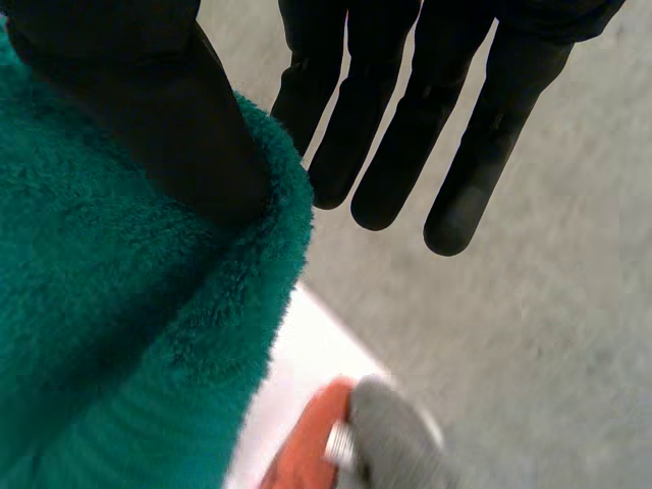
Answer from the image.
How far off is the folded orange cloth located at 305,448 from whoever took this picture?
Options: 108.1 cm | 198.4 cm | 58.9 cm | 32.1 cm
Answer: 32.1 cm
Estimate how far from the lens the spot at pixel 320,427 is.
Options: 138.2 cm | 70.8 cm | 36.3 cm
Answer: 36.3 cm
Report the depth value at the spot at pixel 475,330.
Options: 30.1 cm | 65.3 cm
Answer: 65.3 cm
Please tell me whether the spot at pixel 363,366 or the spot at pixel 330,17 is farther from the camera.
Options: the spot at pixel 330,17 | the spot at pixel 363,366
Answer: the spot at pixel 363,366
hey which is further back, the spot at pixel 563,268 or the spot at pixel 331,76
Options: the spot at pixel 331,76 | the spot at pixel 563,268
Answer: the spot at pixel 563,268
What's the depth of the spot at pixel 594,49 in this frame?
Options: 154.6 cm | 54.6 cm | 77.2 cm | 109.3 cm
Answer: 54.6 cm
